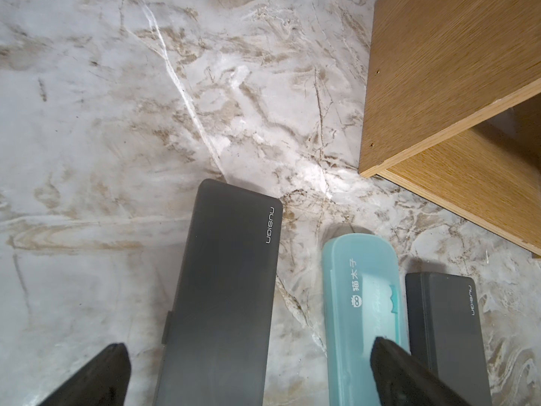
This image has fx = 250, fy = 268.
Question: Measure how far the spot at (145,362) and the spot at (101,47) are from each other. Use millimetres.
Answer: That's roughly 226 mm.

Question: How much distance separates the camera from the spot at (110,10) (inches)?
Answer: That's 8.2 in.

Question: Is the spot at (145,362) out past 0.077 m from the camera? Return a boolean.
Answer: true

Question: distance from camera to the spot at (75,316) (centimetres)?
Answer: Around 14.8 cm.

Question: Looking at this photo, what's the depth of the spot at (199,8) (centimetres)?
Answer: About 24.7 cm from the camera.

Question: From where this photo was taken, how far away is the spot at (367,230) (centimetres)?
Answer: Close to 26.6 cm.

